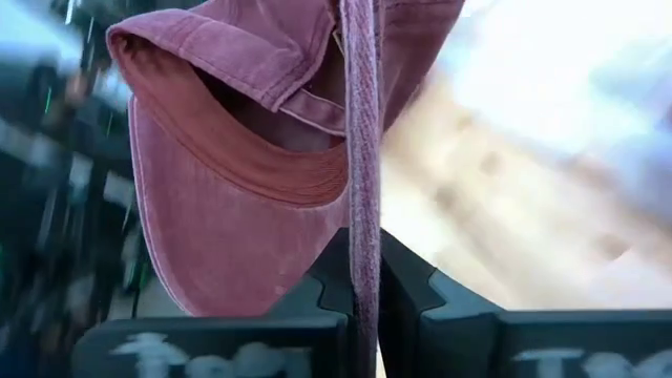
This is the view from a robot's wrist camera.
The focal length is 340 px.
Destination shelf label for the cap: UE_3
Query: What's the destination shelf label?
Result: UE_3
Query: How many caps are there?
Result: There is one cap.
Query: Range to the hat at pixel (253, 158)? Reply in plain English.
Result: Its depth is about 14.8 cm.
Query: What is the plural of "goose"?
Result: The plural of "goose" is "geese".
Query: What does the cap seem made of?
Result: Woven fabric, perhaps cotton.
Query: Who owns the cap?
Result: Can't tell from the photo.
